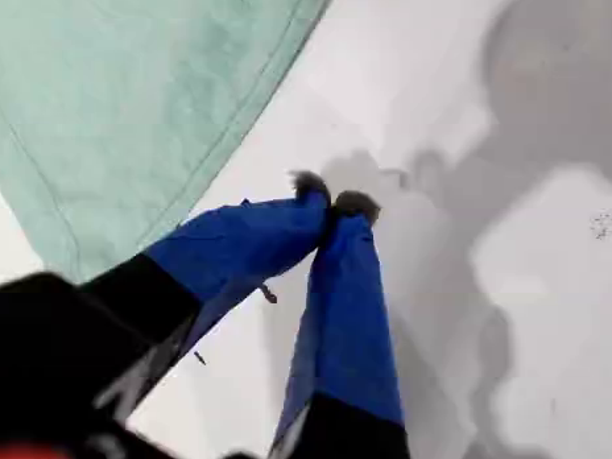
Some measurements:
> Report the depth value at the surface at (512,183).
Looks like 6.6 inches.
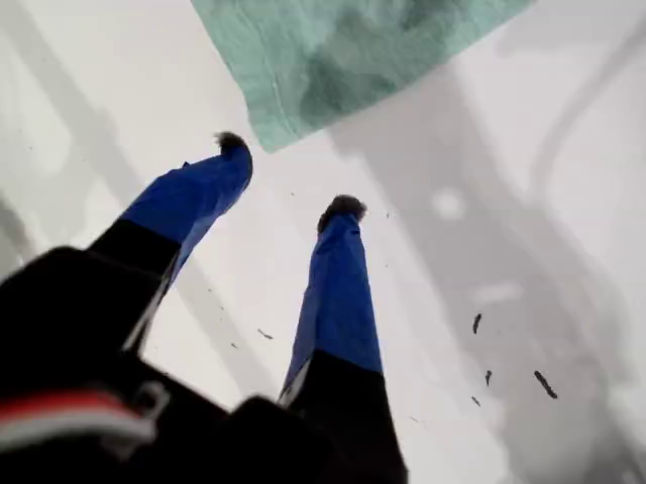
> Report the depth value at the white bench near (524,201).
Looks like 7.8 inches.
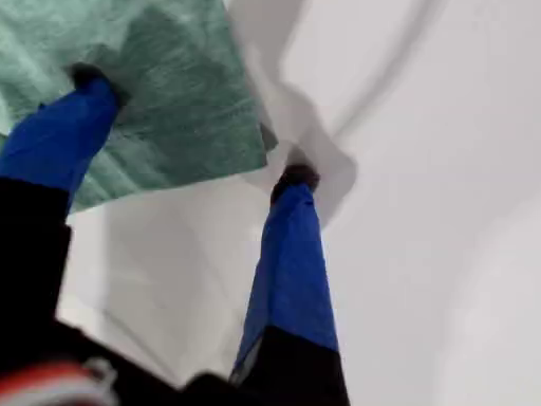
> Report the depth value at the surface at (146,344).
Looks like 10.6 inches.
